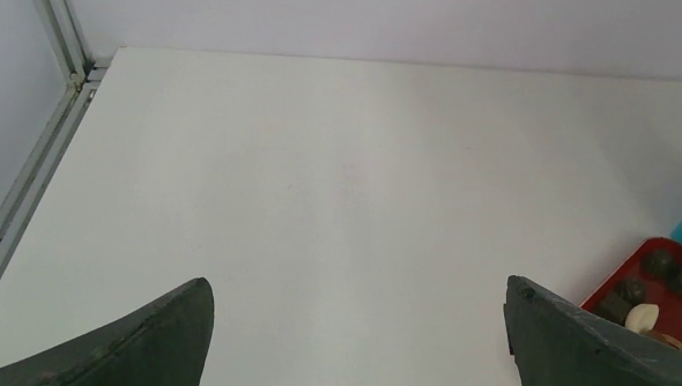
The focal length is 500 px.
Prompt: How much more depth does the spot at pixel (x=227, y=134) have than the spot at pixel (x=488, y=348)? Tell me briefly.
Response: That's about 16.5 cm.

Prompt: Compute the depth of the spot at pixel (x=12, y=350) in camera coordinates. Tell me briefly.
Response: The spot at pixel (x=12, y=350) sits about 38.3 cm away.

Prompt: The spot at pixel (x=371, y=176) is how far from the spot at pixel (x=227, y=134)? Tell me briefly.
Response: Roughly 17.1 cm.

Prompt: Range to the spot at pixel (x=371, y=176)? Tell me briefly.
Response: Looks like 53.8 cm.

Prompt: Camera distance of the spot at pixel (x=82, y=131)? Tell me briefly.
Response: Estimated at 56.1 cm.

